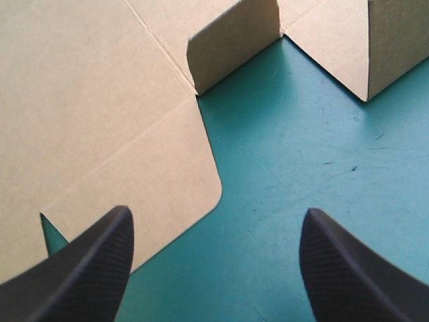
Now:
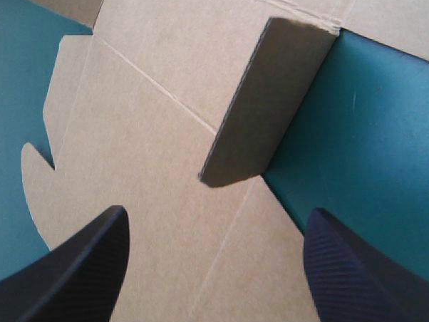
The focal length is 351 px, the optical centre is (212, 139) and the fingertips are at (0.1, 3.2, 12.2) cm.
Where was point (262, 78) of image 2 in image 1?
[249, 10]
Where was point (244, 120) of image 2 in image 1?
[226, 29]
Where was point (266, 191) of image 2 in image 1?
[195, 110]
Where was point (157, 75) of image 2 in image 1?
[141, 10]
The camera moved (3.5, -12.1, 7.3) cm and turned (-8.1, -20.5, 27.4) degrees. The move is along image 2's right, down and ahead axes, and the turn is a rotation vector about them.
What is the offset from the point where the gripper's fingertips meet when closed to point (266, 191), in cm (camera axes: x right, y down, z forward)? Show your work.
In image 1: (195, 110)
Lens distortion: small
Corrected for the turn = (195, 110) rotated by (8.1, 20.5, -27.4) degrees = (295, 39)
Shift in y = 39 - 191 = -152 px
Pixels from centre = 39 - 139 = -100 px
Depth = (focal length * move down - pixels from centre * move ahead) / shift = (351 * (-12.1) - (-100) * 7.3) / (-152) = (-4247.1 - (-730)) / (-152) = -3517.1 / (-152) = 23.1 cm
Right of the camera = (x - centre x) * depth / focal length = (266 - 212) * 23.1 / 351 = 3.6 cm
Down from the camera = (y - centre y) * depth / focal length = (191 - 139) * 23.1 / 351 = 3.4 cm
Offset = (right, down, depth) - fingertips = (3.6, 3.4, 23.1) - (0.1, 3.2, 12.2) = (3.5, 0.2, 10.9) cm
If I closed now, would that point be between the fingertips? no
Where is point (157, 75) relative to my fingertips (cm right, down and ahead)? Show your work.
In image 1: (141, 10)
Lens distortion: small
Corrected for the turn = (141, 10) rotated by (8.1, 20.5, -27.4) degrees = (198, -22)
Shift in y = -22 - 75 = -97 px
Pixels from centre = -22 - 139 = -161 px
Depth = (focal length * move down - pixels from centre * move ahead) / shift = (351 * (-12.1) - (-161) * 7.3) / (-97) = (-4247.1 - (-1175.3)) / (-97) = -3071.8 / (-97) = 31.7 cm
Right of the camera = (x - centre x) * depth / focal length = (157 - 212) * 31.7 / 351 = -5.0 cm
Down from the camera = (y - centre y) * depth / focal length = (75 - 139) * 31.7 / 351 = -5.8 cm
Offset = (right, down, depth) - fingertips = (-5.0, -5.8, 31.7) - (0.1, 3.2, 12.2) = (-5.1, -9.0, 19.5) cm
If I closed now, would that point be between the fingertips? no
